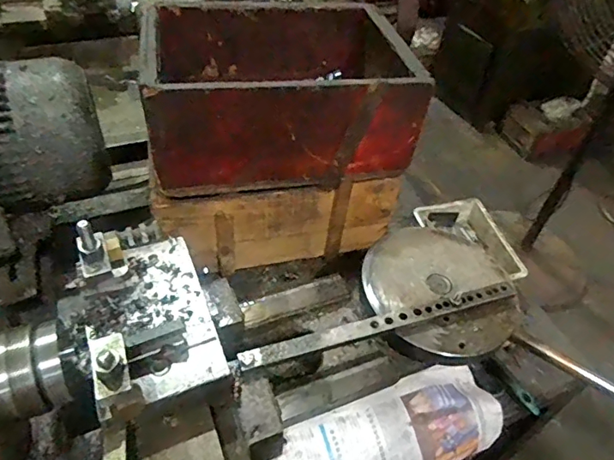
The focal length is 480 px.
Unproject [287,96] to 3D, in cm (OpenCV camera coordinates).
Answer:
(-2.3, -15.7, 56.2)

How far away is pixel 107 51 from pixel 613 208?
2.060m

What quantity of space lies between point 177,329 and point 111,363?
0.251ft

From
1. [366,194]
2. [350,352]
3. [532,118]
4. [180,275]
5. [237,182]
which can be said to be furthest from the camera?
[532,118]

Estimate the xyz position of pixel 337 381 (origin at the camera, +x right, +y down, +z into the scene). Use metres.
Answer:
(0.032, 0.161, 0.516)

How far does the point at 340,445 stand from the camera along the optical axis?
22.23 inches

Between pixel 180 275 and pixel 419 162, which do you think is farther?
pixel 419 162

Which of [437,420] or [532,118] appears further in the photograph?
[532,118]

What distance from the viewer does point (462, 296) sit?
56.4cm

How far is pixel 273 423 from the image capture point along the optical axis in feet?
1.540

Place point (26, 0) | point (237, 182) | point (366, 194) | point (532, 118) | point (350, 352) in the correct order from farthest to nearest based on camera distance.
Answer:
point (532, 118) > point (26, 0) > point (366, 194) > point (237, 182) > point (350, 352)

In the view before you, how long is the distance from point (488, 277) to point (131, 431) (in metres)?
0.441

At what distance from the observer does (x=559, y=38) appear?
2.174 meters

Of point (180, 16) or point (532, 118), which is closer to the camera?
point (180, 16)

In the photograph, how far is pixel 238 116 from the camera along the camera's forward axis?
565 millimetres

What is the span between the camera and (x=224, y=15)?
70.4 cm

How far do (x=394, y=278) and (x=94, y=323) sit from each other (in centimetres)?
33.8

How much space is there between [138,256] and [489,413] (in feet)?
1.524

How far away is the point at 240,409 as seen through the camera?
47.4 cm

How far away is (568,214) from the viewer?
1967 millimetres

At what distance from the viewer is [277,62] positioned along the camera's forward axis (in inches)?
30.86

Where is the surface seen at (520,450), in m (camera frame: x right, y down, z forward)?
(0.582, 0.602, 1.334)

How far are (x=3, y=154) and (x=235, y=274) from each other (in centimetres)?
34.8
